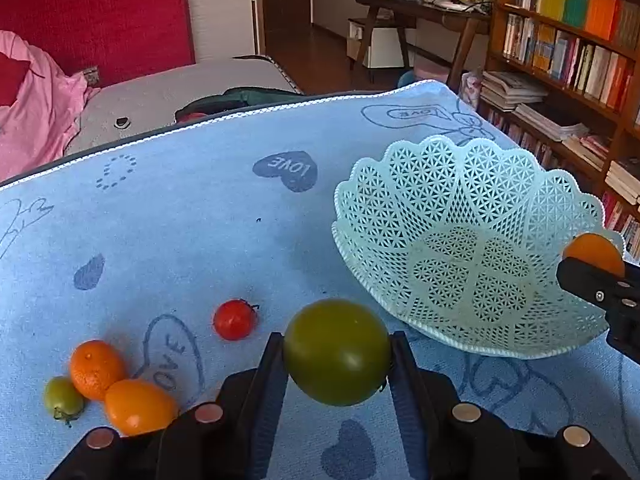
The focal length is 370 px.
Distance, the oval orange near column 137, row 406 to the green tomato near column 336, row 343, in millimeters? 138 millimeters.
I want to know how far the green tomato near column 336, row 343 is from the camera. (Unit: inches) 4.1 inches.
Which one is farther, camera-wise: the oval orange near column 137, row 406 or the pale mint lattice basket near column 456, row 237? The pale mint lattice basket.
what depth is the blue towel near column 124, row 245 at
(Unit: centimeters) 28.9 centimeters.
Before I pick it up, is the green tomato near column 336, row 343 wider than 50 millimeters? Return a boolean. False
